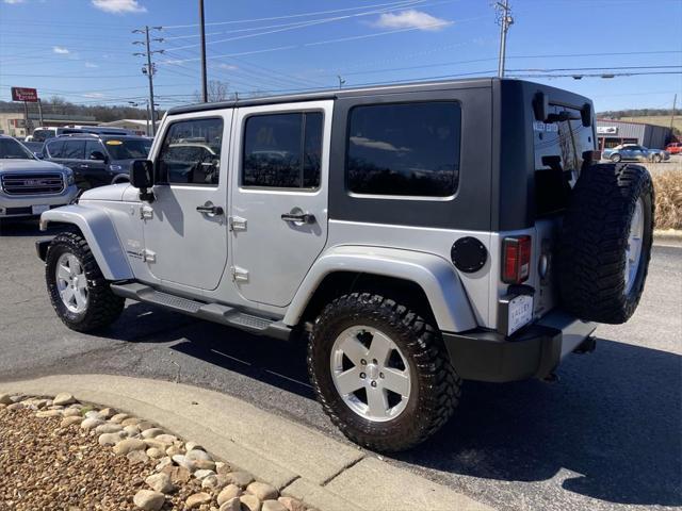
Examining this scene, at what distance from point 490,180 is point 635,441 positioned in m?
1.90

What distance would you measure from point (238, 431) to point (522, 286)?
186 centimetres

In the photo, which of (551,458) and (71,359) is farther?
(71,359)

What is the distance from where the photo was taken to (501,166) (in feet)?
8.77

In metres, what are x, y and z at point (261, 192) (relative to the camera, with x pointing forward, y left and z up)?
(3.63, 0.53, 0.42)

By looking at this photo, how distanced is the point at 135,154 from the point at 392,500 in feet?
42.7

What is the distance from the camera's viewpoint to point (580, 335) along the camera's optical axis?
3150 mm

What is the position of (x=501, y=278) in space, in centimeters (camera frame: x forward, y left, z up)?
(269, -78, -11)

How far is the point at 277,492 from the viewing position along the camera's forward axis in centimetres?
264

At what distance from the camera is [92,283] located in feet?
15.5

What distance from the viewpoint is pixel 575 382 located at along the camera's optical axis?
4.07 m

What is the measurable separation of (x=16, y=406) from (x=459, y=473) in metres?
2.72

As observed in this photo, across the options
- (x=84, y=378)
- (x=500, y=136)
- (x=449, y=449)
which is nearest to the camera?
(x=500, y=136)

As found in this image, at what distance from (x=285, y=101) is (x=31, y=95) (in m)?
81.5

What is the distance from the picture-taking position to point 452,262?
2807 millimetres

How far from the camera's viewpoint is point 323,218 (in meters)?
3.32

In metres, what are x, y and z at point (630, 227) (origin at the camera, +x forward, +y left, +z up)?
(2.87, -1.51, 0.15)

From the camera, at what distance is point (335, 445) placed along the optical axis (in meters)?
3.19

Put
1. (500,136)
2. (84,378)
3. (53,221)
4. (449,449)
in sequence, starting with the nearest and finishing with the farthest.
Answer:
(500,136) → (449,449) → (84,378) → (53,221)

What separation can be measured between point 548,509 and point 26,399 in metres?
3.25

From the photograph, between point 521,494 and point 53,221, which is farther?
point 53,221

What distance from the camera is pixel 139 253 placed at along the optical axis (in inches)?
181
